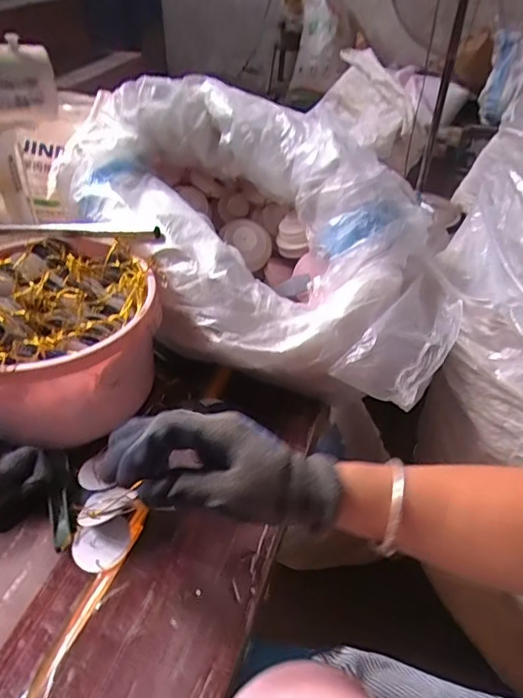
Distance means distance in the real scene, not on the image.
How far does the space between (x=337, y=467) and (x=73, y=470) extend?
280mm

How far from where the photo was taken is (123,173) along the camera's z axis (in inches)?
24.86

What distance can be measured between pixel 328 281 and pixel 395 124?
174.8 centimetres

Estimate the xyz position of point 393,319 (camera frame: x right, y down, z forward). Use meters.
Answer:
(0.140, -0.032, 0.538)

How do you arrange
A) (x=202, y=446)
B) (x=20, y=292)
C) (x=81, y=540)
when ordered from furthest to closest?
(x=20, y=292) → (x=81, y=540) → (x=202, y=446)

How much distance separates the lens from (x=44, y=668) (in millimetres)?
382

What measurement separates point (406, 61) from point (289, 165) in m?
2.092

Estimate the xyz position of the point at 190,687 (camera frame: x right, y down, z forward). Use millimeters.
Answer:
(-53, 250, 377)

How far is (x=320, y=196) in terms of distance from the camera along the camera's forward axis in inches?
24.76

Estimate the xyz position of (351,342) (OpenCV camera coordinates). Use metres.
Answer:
(0.095, -0.007, 0.537)

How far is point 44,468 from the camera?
0.478 meters

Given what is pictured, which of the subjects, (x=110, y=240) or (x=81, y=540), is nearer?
(x=81, y=540)

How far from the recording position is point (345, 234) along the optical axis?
1.997ft

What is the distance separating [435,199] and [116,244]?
1.976m

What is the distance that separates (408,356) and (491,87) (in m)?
1.987

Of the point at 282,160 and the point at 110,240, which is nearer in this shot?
the point at 110,240

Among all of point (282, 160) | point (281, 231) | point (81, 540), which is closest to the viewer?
point (81, 540)

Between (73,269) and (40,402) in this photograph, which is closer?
(40,402)

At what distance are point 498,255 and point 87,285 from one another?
1.499ft

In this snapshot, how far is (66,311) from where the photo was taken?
504 mm

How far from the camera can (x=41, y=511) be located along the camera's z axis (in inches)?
18.28

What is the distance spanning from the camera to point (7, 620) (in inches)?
16.05

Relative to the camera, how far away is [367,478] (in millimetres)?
385
